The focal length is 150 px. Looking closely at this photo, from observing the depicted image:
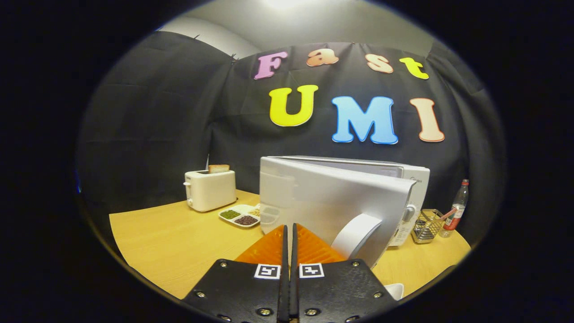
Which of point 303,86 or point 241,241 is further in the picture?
point 303,86

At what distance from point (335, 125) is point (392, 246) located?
2.167 feet

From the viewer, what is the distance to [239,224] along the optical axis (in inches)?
15.57

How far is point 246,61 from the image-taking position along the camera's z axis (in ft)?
2.88

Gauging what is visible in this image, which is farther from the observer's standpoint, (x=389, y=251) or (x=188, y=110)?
(x=188, y=110)

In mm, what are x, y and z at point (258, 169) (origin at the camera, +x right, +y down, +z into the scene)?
(-197, 18, 850)

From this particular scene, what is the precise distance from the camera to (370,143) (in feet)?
2.10

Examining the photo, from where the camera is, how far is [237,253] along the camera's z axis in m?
0.27

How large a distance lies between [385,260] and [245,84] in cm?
128.1

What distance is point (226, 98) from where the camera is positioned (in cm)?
90.0

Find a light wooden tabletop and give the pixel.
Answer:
(179, 246)

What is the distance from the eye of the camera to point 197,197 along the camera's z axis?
1.471ft

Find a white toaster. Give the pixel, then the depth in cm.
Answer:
(210, 189), 48.9 cm

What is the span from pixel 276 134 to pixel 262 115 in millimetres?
178

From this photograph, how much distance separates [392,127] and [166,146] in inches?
49.30

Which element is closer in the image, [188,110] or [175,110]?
[175,110]

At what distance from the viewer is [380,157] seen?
61.9 cm

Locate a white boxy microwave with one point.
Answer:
(354, 188)

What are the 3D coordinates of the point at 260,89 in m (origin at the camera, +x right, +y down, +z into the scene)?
(-0.207, -0.597, 0.849)

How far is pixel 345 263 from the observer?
0.215 feet
